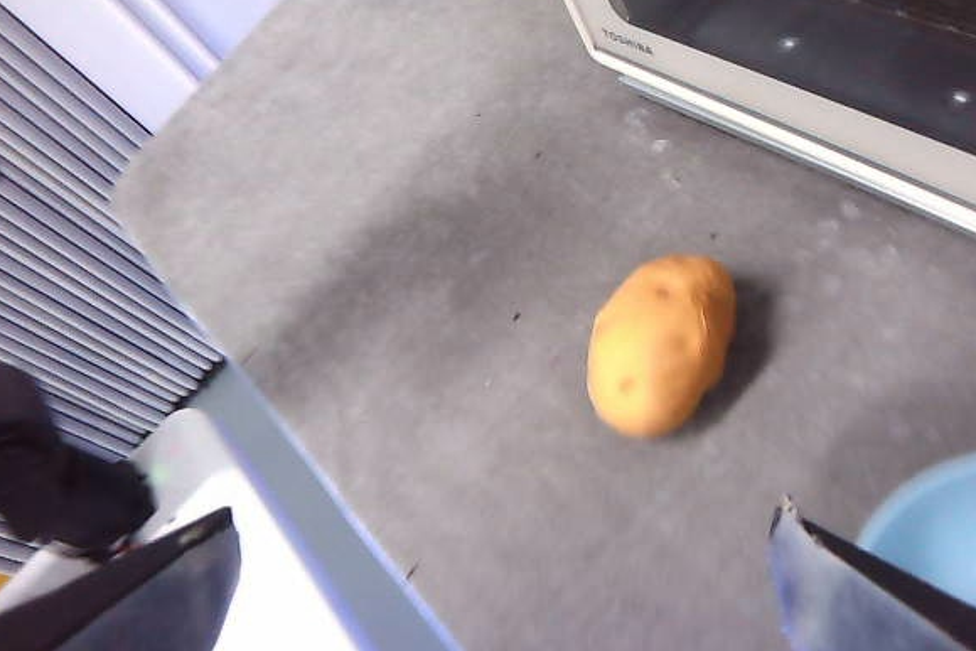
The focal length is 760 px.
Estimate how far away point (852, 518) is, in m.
0.335
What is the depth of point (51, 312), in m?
1.398
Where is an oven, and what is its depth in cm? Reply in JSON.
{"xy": [833, 46], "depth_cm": 32.1}
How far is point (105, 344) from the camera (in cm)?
149.5
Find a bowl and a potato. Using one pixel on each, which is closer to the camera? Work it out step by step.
Bowl: at (968, 527), depth ≈ 29.2 cm
Potato: at (663, 343), depth ≈ 35.1 cm
Depths: 29.2 < 35.1
Answer: bowl
